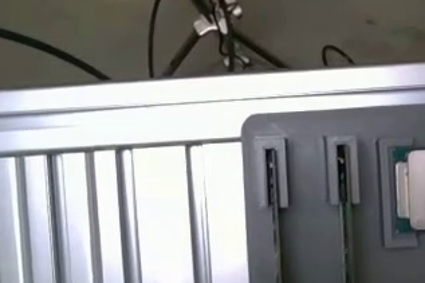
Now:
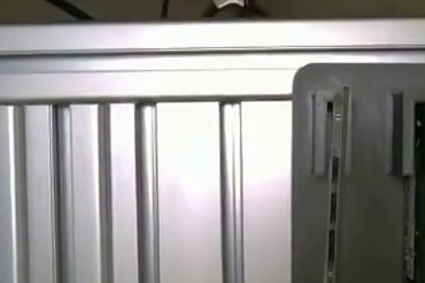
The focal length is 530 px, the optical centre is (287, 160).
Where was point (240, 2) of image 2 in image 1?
[220, 27]
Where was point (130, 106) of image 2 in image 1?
[111, 152]
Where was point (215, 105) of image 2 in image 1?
[181, 148]
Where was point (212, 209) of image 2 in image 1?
[184, 236]
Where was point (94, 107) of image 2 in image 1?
[81, 155]
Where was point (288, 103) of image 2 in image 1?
[240, 146]
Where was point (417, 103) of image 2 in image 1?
[338, 146]
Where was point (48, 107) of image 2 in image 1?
[43, 157]
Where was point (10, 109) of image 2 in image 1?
[11, 160]
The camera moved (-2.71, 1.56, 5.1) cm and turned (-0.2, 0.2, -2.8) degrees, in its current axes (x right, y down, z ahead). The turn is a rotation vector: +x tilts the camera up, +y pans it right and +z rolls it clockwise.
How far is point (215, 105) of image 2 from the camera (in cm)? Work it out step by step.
Same point in image 1: (181, 148)
Lens distortion: small
Without the rotation = (181, 148) rotated by (0.2, -0.2, 2.8) degrees = (180, 141)
Parallax in y = 141 - 105 = 36 px
Pixels from centre = 141 - 160 = -19 px
Depth = (focal length · move down - pixels from centre · move ahead) / parallax = (530 · 1.56 - (-19) · 5.1) / 36 = (826.8 - (-96.9)) / 36 = 923.7 / 36 = 25.7 cm
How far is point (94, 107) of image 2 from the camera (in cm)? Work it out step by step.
Same point in image 1: (81, 155)
Lens distortion: small
Without the rotation = (81, 155) rotated by (0.2, -0.2, 2.8) degrees = (79, 143)
Parallax in y = 143 - 107 = 36 px
Pixels from centre = 143 - 160 = -17 px
Depth = (focal length · move down - pixels from centre · move ahead) / parallax = (530 · 1.56 - (-17) · 5.1) / 36 = (826.8 - (-86.7)) / 36 = 913.5 / 36 = 25.4 cm
